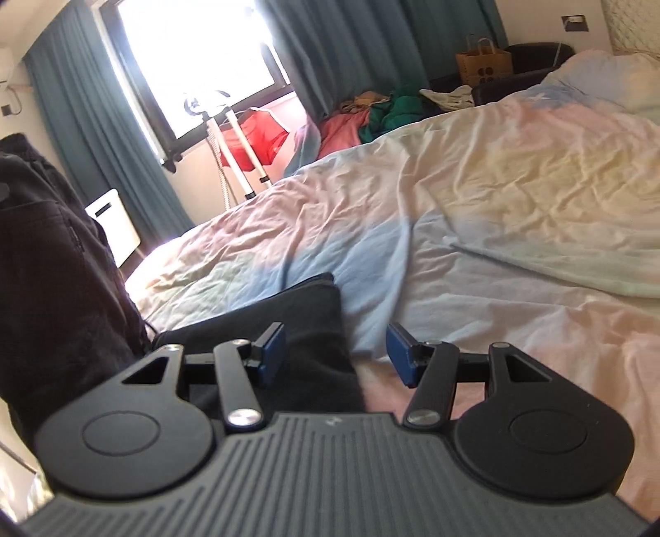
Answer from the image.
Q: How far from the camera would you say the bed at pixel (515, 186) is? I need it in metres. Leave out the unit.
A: 0.433
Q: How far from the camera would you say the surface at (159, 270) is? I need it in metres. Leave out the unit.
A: 0.686
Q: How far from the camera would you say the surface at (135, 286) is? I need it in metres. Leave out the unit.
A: 0.677
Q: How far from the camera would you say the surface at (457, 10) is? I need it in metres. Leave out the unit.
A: 1.349
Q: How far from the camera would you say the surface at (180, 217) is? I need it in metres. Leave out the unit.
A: 1.856
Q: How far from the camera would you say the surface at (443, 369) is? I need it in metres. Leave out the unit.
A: 0.079
